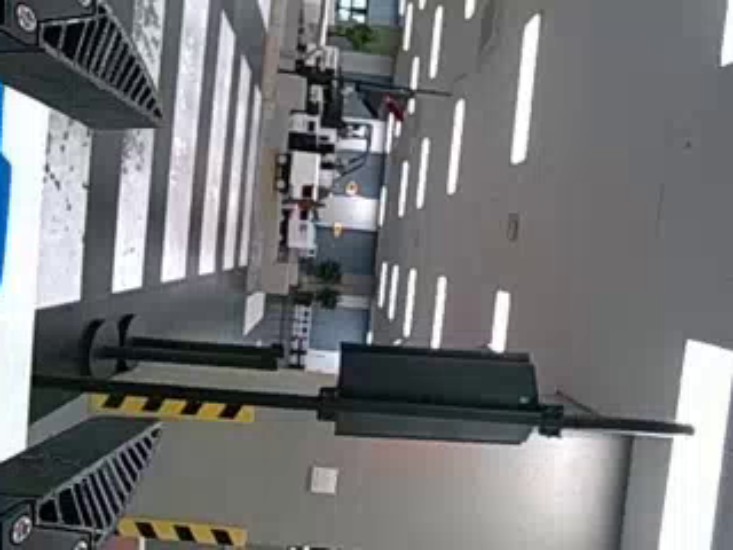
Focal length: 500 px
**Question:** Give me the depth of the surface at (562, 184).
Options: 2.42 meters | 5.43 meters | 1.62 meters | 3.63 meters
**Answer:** 3.63 meters

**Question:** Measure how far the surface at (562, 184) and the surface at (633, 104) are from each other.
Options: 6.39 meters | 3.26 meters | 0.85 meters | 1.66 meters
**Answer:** 0.85 meters

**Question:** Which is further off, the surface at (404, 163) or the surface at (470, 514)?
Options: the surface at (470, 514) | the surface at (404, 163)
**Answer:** the surface at (404, 163)

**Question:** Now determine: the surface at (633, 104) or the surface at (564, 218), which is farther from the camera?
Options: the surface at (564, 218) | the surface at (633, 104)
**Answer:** the surface at (564, 218)

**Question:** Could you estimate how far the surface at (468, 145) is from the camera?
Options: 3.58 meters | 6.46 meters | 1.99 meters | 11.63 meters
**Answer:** 6.46 meters

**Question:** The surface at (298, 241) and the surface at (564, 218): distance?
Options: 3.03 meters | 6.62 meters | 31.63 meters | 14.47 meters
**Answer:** 6.62 meters

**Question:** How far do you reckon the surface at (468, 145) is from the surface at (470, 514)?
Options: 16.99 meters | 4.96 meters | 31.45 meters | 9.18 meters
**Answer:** 4.96 meters

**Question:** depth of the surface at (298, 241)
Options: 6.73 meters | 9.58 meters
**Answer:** 9.58 meters

